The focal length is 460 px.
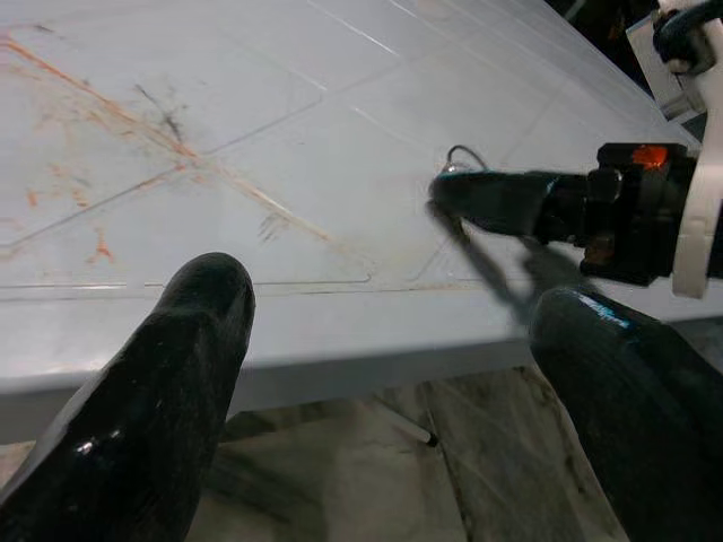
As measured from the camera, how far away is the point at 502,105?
0.394m

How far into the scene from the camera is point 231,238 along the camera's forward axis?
0.632 feet

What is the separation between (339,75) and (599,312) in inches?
11.06

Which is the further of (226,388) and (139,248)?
(139,248)

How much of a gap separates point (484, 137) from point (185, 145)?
0.723 ft

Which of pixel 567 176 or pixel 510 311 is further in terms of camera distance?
pixel 510 311

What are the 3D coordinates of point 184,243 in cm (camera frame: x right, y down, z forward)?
(-7.0, -1.2, 18.2)

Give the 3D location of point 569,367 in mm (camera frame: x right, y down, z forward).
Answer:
(40, 18, 87)

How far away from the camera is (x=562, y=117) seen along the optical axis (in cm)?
43.6

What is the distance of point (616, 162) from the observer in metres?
0.192

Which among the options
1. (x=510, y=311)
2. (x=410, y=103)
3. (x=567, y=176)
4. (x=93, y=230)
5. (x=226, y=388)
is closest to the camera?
(x=226, y=388)

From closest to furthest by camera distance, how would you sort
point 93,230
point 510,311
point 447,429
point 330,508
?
point 93,230 → point 510,311 → point 330,508 → point 447,429

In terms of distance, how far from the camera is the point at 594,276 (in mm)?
212

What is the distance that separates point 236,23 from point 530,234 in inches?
9.40

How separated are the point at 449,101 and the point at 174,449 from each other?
34.8 centimetres

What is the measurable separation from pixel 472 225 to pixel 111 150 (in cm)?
18.7

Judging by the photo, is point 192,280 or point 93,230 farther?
point 93,230

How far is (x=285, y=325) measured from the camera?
17.7cm

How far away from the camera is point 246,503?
0.804 metres

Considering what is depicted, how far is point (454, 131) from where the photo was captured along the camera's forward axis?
12.90 inches

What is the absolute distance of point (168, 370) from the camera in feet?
0.209

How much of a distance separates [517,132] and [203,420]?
1.188ft

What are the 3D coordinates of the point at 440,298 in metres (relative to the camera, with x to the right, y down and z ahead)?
(0.038, 0.012, 0.219)
